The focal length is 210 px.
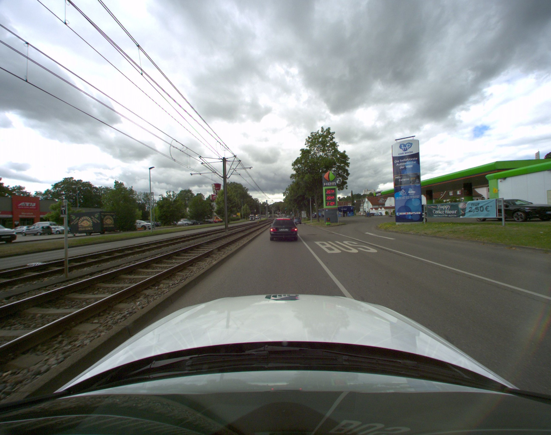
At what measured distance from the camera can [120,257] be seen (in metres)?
8.24

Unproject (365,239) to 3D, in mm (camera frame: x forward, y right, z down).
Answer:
(12904, 5396, 1406)

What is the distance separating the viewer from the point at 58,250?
13.5m

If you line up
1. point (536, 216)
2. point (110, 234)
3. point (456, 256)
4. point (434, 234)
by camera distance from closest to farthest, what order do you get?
point (456, 256)
point (434, 234)
point (536, 216)
point (110, 234)

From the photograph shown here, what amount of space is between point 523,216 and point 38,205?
3355 inches

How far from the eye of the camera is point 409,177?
59.4 ft

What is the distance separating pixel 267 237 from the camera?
14.9 m

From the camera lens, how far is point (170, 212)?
142 feet

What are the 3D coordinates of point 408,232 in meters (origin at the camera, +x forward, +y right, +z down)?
(14.08, 8.85, 1.08)

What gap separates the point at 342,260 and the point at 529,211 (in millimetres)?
15903

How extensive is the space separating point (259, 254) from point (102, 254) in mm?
6992

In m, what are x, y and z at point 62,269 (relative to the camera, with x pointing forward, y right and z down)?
(6.07, -6.39, 1.56)

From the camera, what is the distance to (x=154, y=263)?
22.4ft

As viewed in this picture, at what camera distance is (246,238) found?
1373 centimetres

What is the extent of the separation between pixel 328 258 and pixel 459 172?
26.9 metres

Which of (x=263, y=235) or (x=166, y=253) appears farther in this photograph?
(x=263, y=235)

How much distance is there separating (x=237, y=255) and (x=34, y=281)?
5316mm

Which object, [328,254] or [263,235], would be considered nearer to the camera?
[328,254]

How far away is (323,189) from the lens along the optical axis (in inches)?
1228

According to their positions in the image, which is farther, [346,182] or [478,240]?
[346,182]

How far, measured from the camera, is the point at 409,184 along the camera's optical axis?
59.3 feet

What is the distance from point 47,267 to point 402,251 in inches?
504

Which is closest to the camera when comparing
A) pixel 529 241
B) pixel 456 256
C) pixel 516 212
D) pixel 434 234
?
pixel 456 256
